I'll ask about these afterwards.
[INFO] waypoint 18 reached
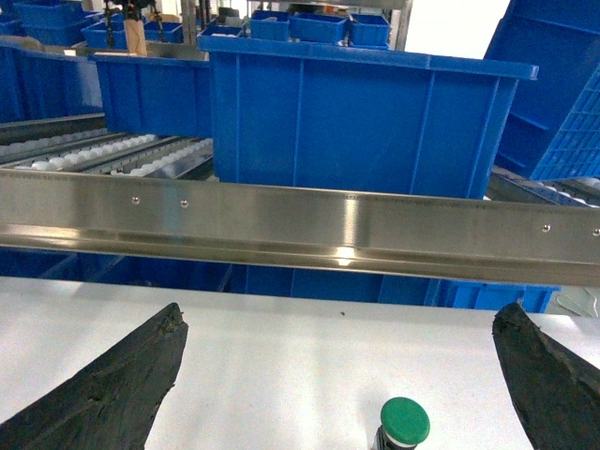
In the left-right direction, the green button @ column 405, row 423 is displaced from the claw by 6.5 cm right.
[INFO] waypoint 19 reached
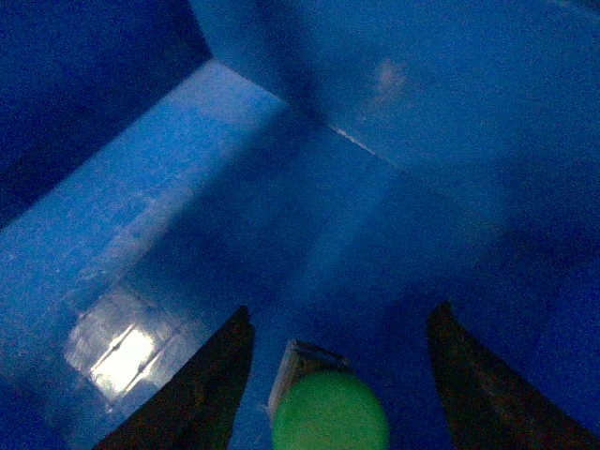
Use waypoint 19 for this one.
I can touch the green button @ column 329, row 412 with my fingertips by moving 0.3 cm left, 1.8 cm down and 1.6 cm back.
